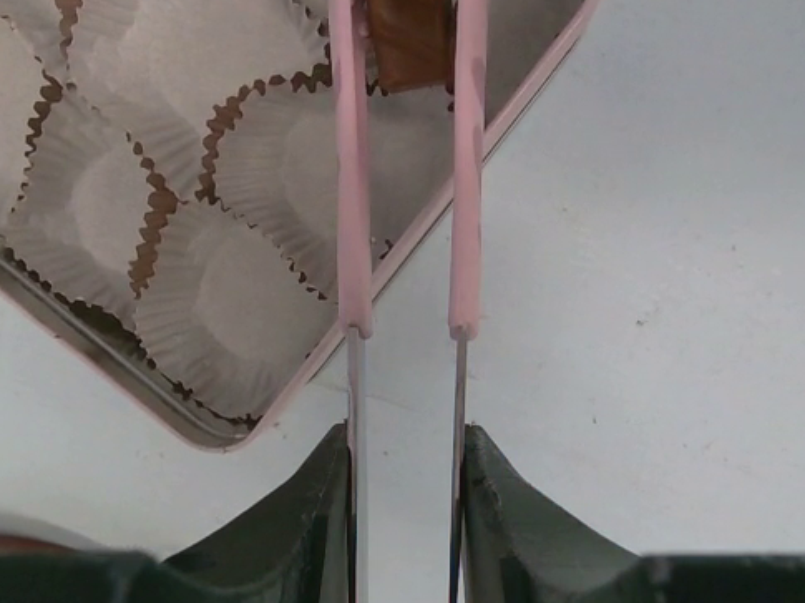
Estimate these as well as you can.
<question>Does 3 cm of forward motion undershoot the tweezers at pixel x=468, y=67, in terms of where the gripper's fingertips end up? Return a boolean.</question>
<answer>true</answer>
<question>Gripper needs to line up with the tweezers at pixel x=468, y=67. Right or left?</question>
<answer>right</answer>
